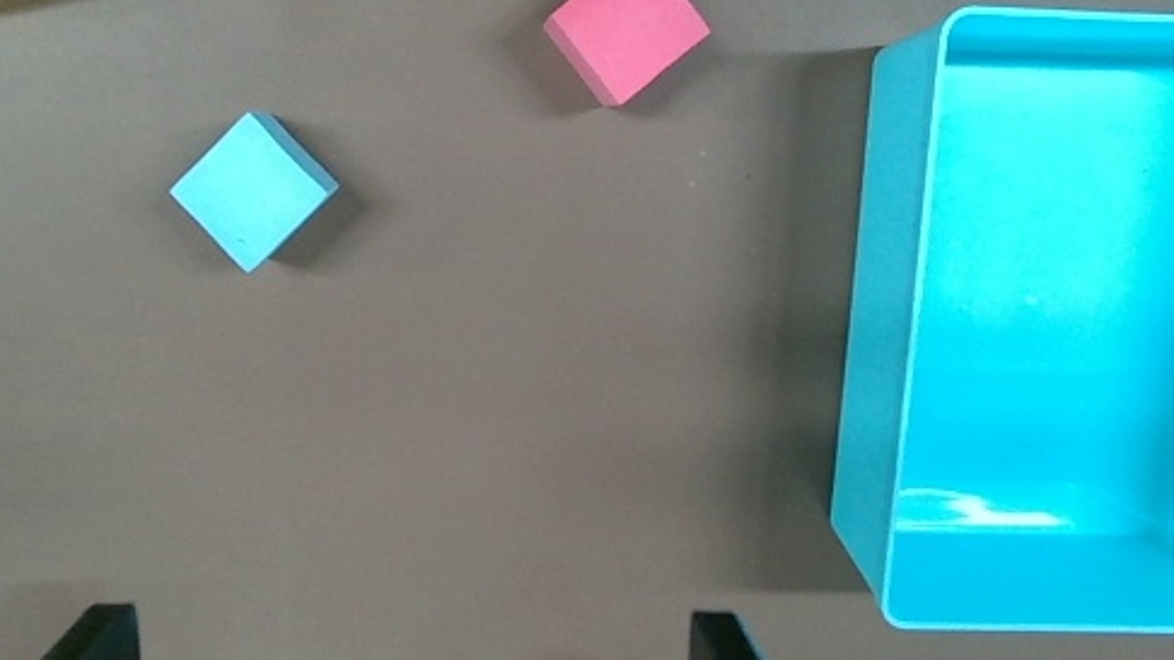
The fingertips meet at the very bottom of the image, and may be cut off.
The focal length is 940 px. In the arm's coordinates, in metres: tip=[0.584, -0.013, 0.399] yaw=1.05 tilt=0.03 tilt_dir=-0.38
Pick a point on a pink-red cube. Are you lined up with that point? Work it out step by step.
Pink-red cube: pixel (631, 22)
Going straight down, the gripper lands at: (457, 295)
Offset right in the image ≈ 0.093 m
Offset up in the image ≈ 0.149 m
Image right, in the arm's axes = (cos(yaw), sin(yaw)) = (cos(1.05), sin(1.05)) = (0.498, 0.867)
Image up, in the arm's axes = (-sin(yaw), cos(yaw)) = (-0.867, 0.498)
Move = offset right * image right + offset up * image up = 0.093 * (0.498, 0.867) + 0.149 * (-0.867, 0.498) = (-0.083, 0.155) m
Goal = tip + move = (0.584, -0.013) + (-0.083, 0.155) = (0.501, 0.142) m
Distance to move = sqrt((-0.083)^2 + 0.155^2) = 0.176 m
Lined up (within 0.02 m)? 0.176 >= 0.02, so no
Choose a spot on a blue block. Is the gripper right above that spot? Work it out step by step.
Blue block: pixel (254, 184)
Going straight down, the gripper lands at: (457, 295)
Offset right in the image ≈ -0.104 m
Offset up in the image ≈ 0.069 m
Image right, in the arm's axes = (cos(yaw), sin(yaw)) = (cos(1.05), sin(1.05)) = (0.498, 0.867)
Image up, in the arm's axes = (-sin(yaw), cos(yaw)) = (-0.867, 0.498)
Move = offset right * image right + offset up * image up = -0.104 * (0.498, 0.867) + 0.069 * (-0.867, 0.498) = (-0.112, -0.056) m
Goal = tip + move = (0.584, -0.013) + (-0.112, -0.056) = (0.472, -0.069) m
Distance to move = sqrt((-0.112)^2 + (-0.056)^2) = 0.125 m
Lined up (within 0.02 m)? 0.125 >= 0.02, so no
